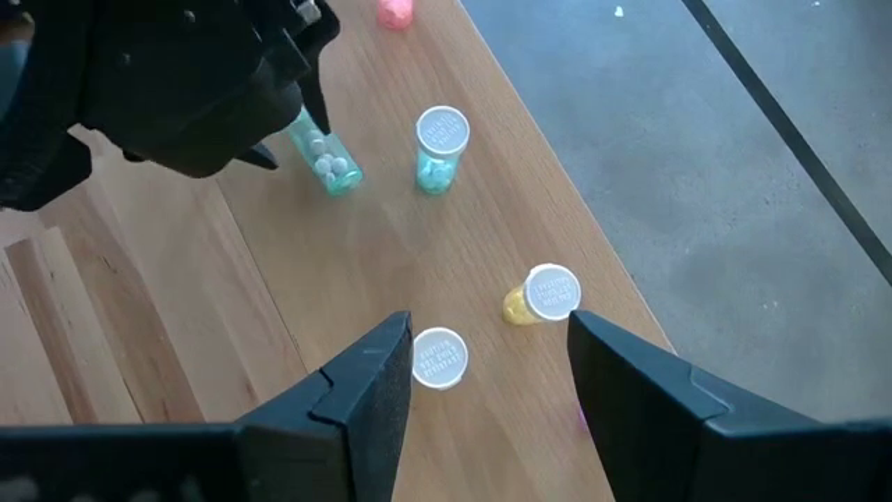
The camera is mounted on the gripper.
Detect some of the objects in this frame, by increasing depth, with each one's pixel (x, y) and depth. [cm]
white bottle cap: [441, 354], 19.7 cm
white bottle cap: [551, 292], 21.1 cm
white bottle cap: [441, 131], 22.2 cm

